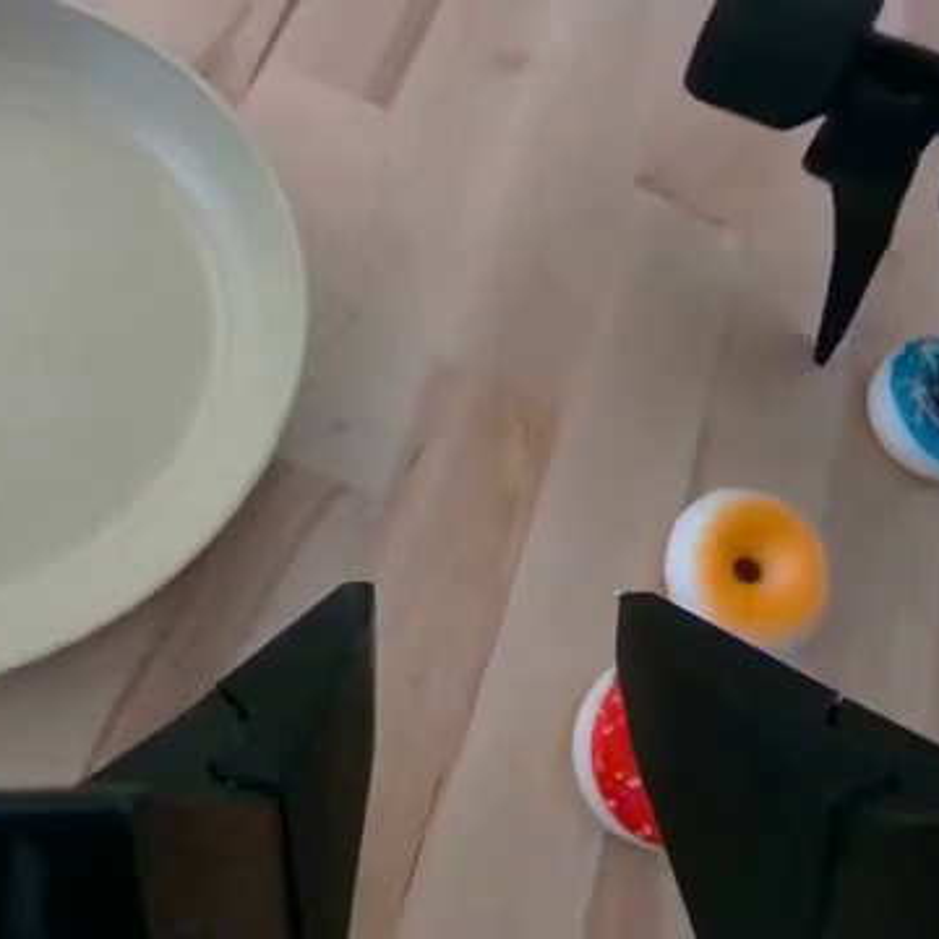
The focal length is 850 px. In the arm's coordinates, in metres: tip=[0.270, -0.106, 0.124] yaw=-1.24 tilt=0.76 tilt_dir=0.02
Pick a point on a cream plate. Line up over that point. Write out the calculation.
Cream plate: at (11, 181)
Where the gripper would land: (341, 717)
Error right in the picture ~ -0.102 m
Error up in the picture ~ 0.144 m
Picture right, in the arm's axes = (cos(yaw), sin(yaw)) = (cos(-1.24), sin(-1.24)) = (0.325, -0.946)
Picture up, in the arm's axes = (-sin(yaw), cos(yaw)) = (0.946, 0.325)
Move = error right * picture right + error up * picture up = -0.102 * (0.325, -0.946) + 0.144 * (0.946, 0.325) = (0.103, 0.143) m
New position = tip + move = (0.270, -0.106) + (0.103, 0.143) = (0.373, 0.037) m
Length of the move = sqrt(0.103**2 + 0.143**2) = 0.176 m
Lined up to begin with (within 0.02 m)? 0.176 >= 0.02, so no
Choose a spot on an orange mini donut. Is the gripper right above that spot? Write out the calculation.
Orange mini donut: at (747, 572)
Where the gripper would land: (341, 717)
Error right in the picture ~ 0.114 m
Error up in the picture ~ 0.040 m
Picture right, in the arm's axes = (cos(yaw), sin(yaw)) = (cos(-1.24), sin(-1.24)) = (0.325, -0.946)
Picture up, in the arm's axes = (-sin(yaw), cos(yaw)) = (0.946, 0.325)
Move = error right * picture right + error up * picture up = 0.114 * (0.325, -0.946) + 0.040 * (0.946, 0.325) = (0.075, -0.095) m
New position = tip + move = (0.270, -0.106) + (0.075, -0.095) = (0.345, -0.201) m
Length of the move = sqrt(0.075**2 + (-0.095)**2) = 0.121 m
Lined up (within 0.02 m)? 0.121 >= 0.02, so no
